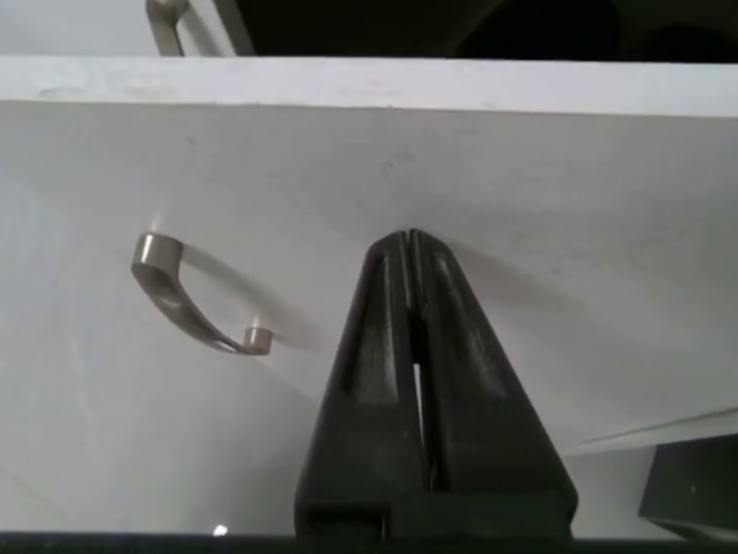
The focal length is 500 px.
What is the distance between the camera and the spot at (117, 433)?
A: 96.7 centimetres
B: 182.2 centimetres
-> A
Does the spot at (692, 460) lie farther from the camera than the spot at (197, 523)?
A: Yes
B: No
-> B
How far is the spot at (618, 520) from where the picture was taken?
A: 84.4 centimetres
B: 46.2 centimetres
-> A
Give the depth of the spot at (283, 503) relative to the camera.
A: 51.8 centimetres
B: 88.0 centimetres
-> B
